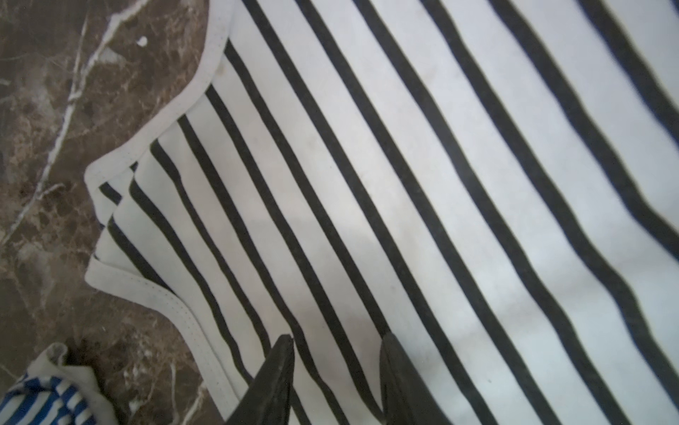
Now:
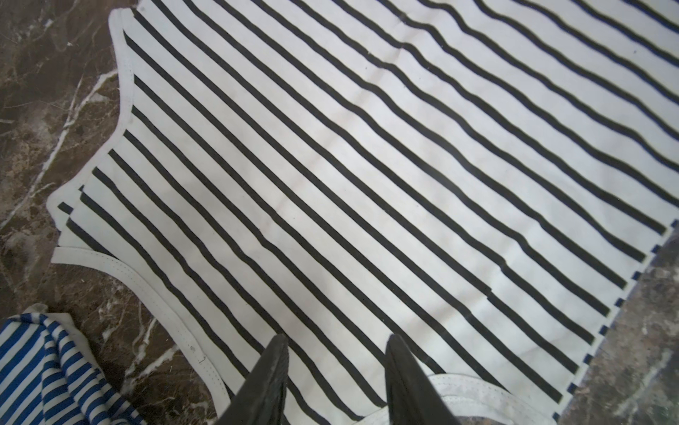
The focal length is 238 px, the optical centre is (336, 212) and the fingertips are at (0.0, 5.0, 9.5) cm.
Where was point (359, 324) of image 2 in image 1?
out of view
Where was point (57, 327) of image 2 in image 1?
[73, 395]
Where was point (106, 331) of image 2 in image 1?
[134, 402]
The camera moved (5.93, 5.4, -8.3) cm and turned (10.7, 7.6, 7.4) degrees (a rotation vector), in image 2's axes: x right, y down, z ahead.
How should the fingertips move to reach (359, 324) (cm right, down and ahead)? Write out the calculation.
Same point in image 1: out of view, so can't triangulate
Estimated depth ~ 15.9 cm
Right of the camera ~ 1.6 cm
Down from the camera ~ 7.0 cm
Offset = (right, down, depth) - fingertips = (1.6, 7.0, 15.9) - (0.0, 5.0, 9.5) = (1.6, 2.0, 6.4) cm
Between the fingers? no
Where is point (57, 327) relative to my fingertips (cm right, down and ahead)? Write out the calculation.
Same point in image 1: (73, 395)
Lens distortion: small
Corrected for the turn = (73, 395) rotated by (-10.7, -7.6, -7.4) degrees = (-48, 586)
Shift in y = 586 - 327 = 259 px
Pixels from centre = 586 - 212 = 374 px
Depth = (focal length * move down - pixels from centre * move ahead) / shift = (238 * 5.4 - 374 * (-8.3)) / 259 = (1285.2 - (-3104.2)) / 259 = 4389.4 / 259 = 16.9 cm
Right of the camera ~ -20.0 cm
Down from the camera ~ 7.7 cm
Offset = (right, down, depth) - fingertips = (-20.0, 7.7, 16.9) - (0.0, 5.0, 9.5) = (-20.0, 2.7, 7.4) cm
Between the fingers? no
